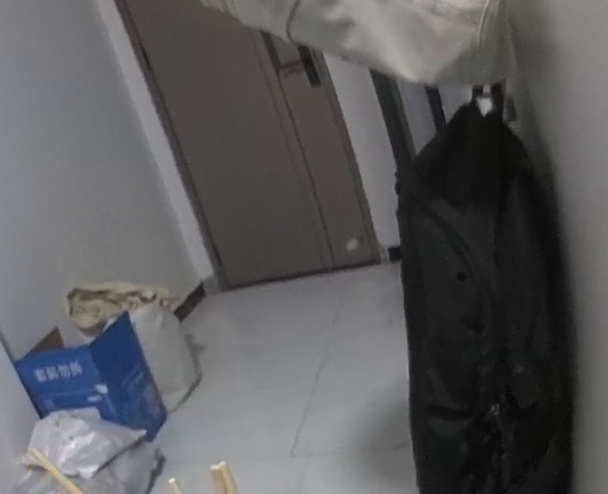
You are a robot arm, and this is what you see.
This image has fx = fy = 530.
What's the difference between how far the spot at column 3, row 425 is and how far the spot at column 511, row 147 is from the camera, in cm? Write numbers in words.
Eighty-two centimetres.

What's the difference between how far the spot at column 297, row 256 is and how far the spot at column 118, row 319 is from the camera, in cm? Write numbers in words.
One hundred twenty-five centimetres.

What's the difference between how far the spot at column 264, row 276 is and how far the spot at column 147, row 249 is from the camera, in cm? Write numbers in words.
Forty-five centimetres.

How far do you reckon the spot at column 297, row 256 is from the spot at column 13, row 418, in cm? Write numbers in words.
One hundred sixty-seven centimetres.

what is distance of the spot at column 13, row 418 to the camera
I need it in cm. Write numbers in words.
One hundred twenty-eight centimetres.

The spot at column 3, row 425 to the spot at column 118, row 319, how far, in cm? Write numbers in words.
Forty-five centimetres.

